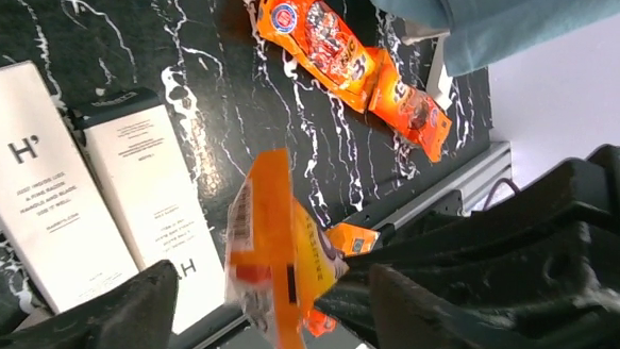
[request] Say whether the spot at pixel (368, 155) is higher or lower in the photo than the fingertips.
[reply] higher
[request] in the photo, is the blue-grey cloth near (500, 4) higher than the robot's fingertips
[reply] yes
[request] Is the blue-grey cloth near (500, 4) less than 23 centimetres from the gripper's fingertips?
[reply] no
